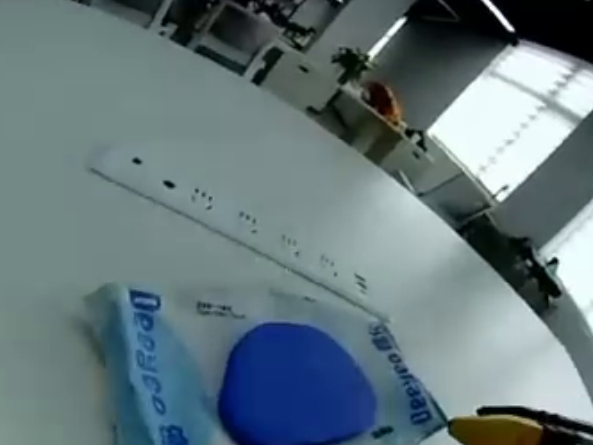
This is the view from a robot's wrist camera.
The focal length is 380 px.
Work out how far the point at <538, 249> is from the camera's viewpoint. Tell me briefly.
=> 2.346 metres from the camera.
Tell me the distance from the camera to the point at <386, 188>. Tell me briefly.
=> It's about 0.874 metres away.
At what distance from the camera does the point at <250, 34> appear? Tell me briefly.
=> About 2.432 metres from the camera.
Okay, the point at <408, 61> versus the point at <184, 134>: which one's closer to the camera? Tell me briefly.
=> The point at <184, 134> is in front.
What distance separates the point at <40, 349> from the camera? Tell me briefly.
=> About 0.146 metres from the camera.
Could you tell me how far apart the point at <40, 349> and the point at <250, 34> really are? Tell me briefly.
=> I get 2.687 metres.
Estimate the true distance between the point at <538, 249> and the point at <408, 61>. Tell me briefly.
=> About 3.842 metres, straight-line.
